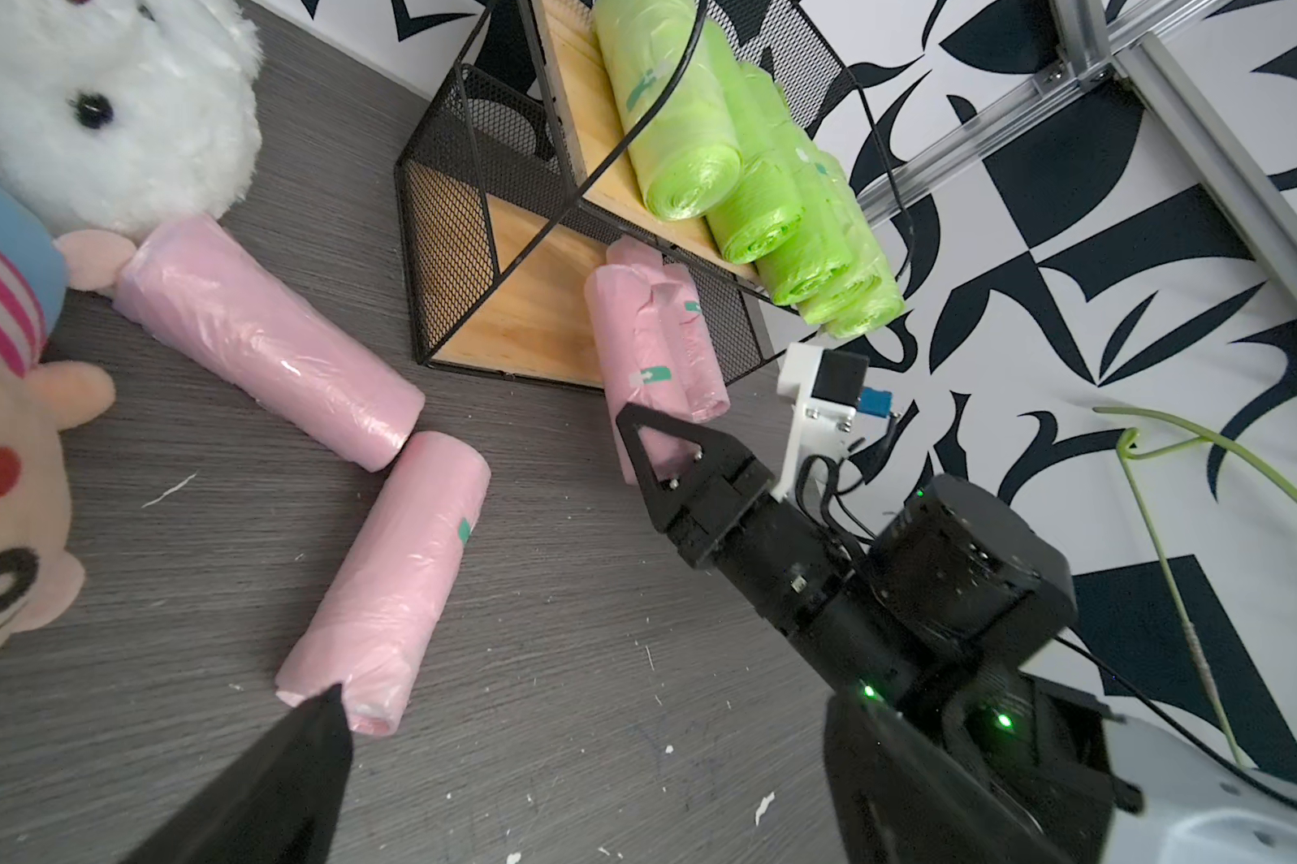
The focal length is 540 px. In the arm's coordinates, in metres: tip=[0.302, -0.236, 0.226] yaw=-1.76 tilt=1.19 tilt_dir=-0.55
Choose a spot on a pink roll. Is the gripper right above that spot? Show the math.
Pink roll: at (197, 291)
Going straight down, the gripper lands at: (244, 775)
Gap right in the image ≈ -0.084 m
Gap up in the image ≈ 0.165 m
Image right, in the arm's axes = (cos(yaw), sin(yaw)) = (cos(-1.76), sin(-1.76)) = (-0.188, -0.982)
Image up, in the arm's axes = (-sin(yaw), cos(yaw)) = (0.982, -0.188)
Move = gap right * image right + gap up * image up = -0.084 * (-0.188, -0.982) + 0.165 * (0.982, -0.188) = (0.178, 0.051) m
Goal = tip + move = (0.302, -0.236) + (0.178, 0.051) = (0.480, -0.185) m
Length of the move = sqrt(0.178^2 + 0.051^2) = 0.185 m
Lined up (within 0.02 m)? 0.185 >= 0.02, so no
